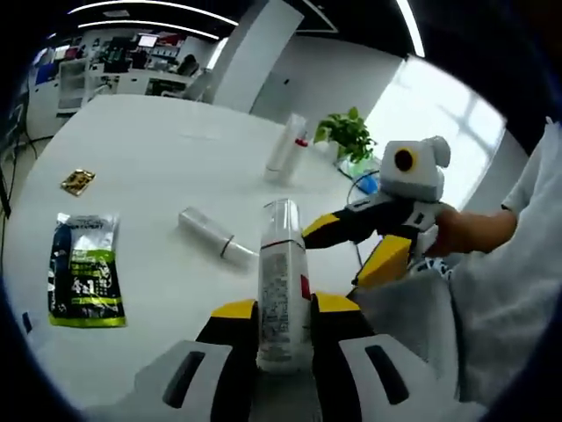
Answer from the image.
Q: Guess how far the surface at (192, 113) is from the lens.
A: Around 671mm.
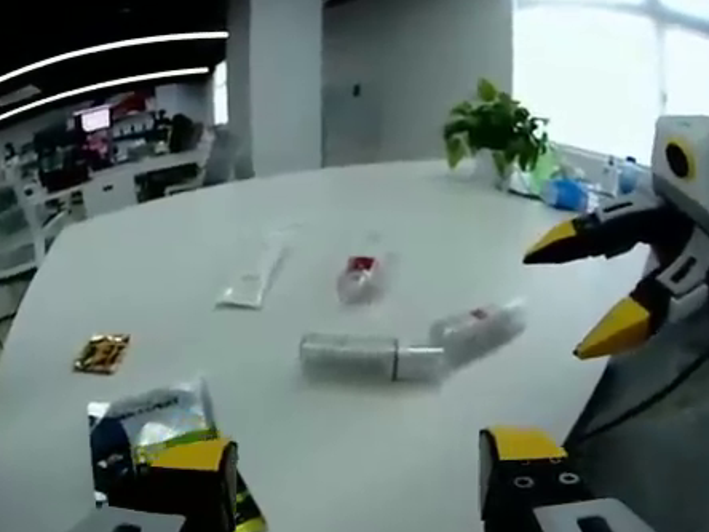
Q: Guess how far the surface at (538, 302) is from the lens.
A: Around 386mm.
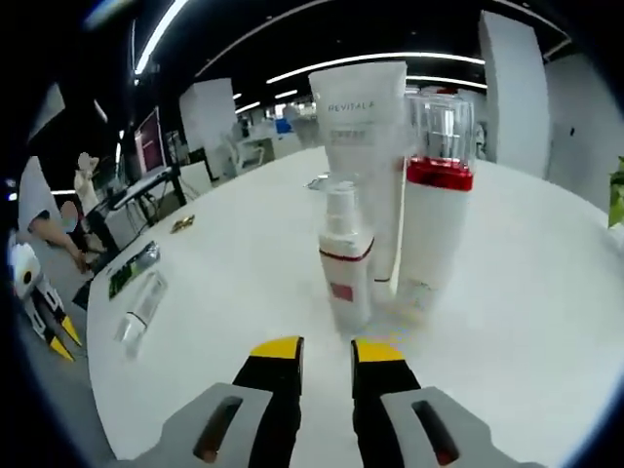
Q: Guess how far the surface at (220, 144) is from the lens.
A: Around 3517mm.
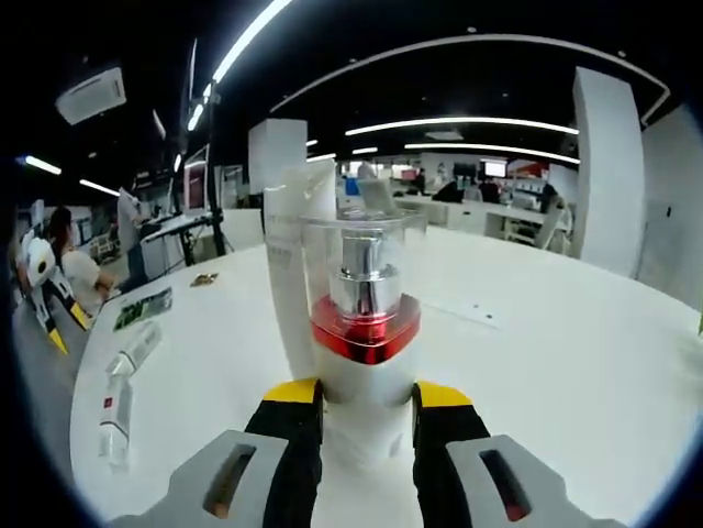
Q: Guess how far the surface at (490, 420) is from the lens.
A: Around 153mm.
